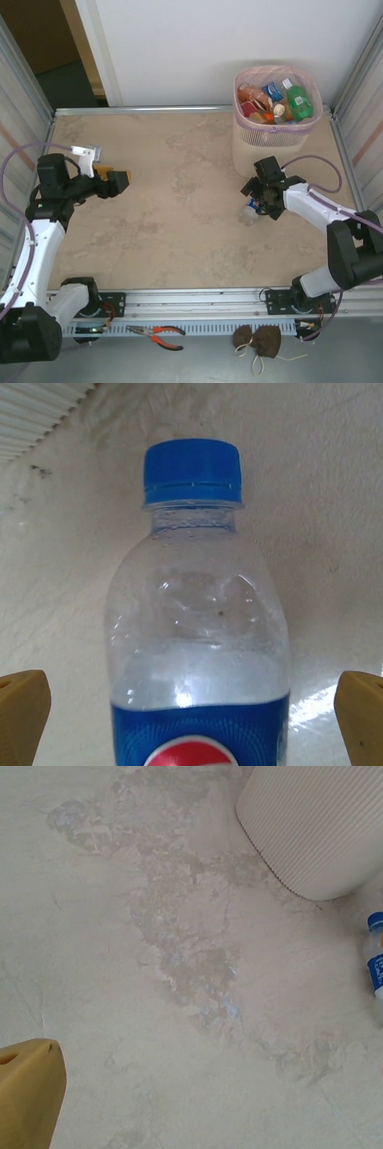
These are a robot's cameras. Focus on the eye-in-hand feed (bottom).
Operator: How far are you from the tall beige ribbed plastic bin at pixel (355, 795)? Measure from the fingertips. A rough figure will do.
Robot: 0.37 metres.
